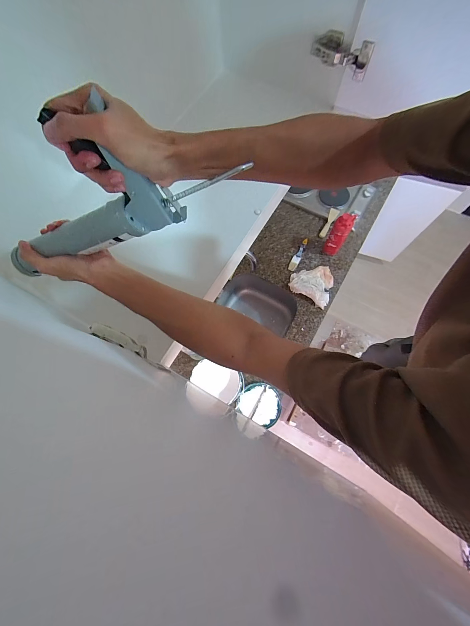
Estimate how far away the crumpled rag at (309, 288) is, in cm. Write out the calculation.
Edges: (288, 285), (333, 285)
Actual size across the view ≈ 20.9 cm
Size in the image = 333 - 288 = 45 px
Focal length ≈ 260 px
Distance from the camera = focal length · actual size / size in the image = 260 · 20.9 / 45 = 120.8 cm
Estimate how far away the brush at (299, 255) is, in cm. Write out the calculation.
Edges: (307, 238), (290, 271)
Actual size across the view ≈ 18.2 cm
Size in the image = √((307 - 290)² + (271 - 238)²) = 37 px
Distance from the camera = focal length · actual size / size in the image = 260 · 18.2 / 37 = 127.9 cm
